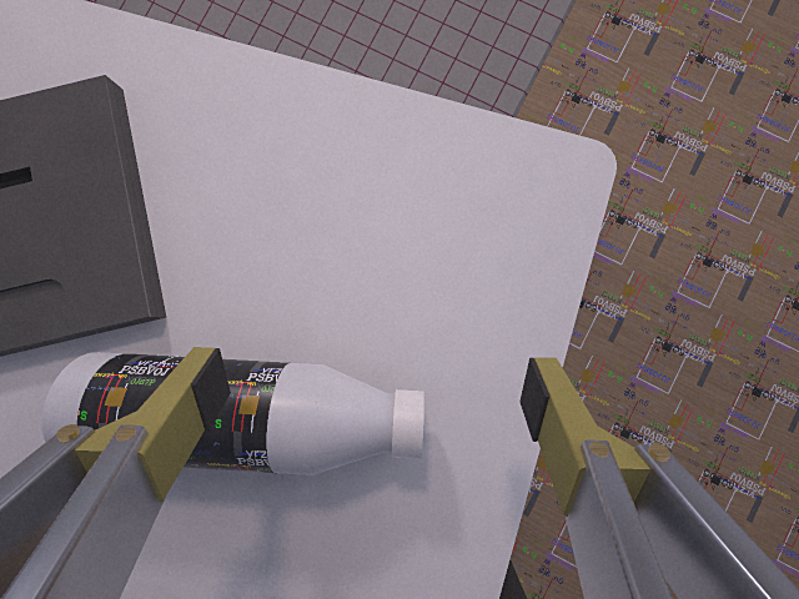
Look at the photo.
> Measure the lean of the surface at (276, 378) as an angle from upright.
37°
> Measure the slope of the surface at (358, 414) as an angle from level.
29°
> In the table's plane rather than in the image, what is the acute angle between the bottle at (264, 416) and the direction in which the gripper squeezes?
1°
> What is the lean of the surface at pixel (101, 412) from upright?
84°
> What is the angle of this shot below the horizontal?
86°
